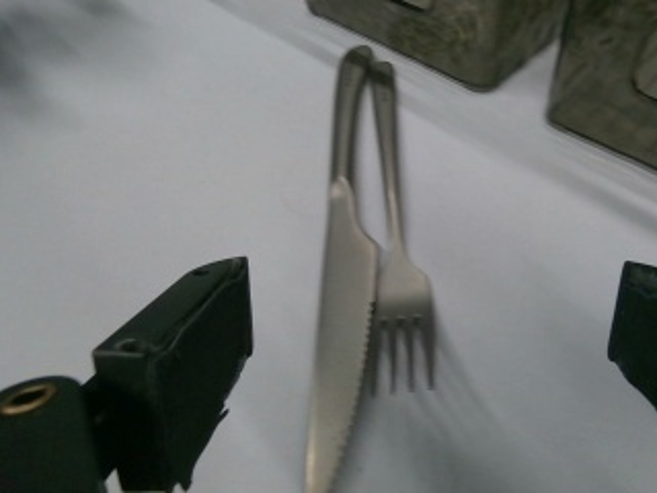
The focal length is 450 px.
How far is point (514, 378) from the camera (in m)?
0.143
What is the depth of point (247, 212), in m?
0.197
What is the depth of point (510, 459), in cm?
12.9
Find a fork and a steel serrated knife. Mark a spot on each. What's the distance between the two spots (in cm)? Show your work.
Fork: pixel (405, 300), depth ≈ 16.0 cm
Steel serrated knife: pixel (352, 249), depth ≈ 17.4 cm
Offset in the image plane ≈ 2.7 cm
Depth offset = 17.4 − 16.0 = 1.4 cm
Straight-line distance = √(offset in the image plane² + depth offset²) = √(2.7² + 1.4²) = 3.0 cm
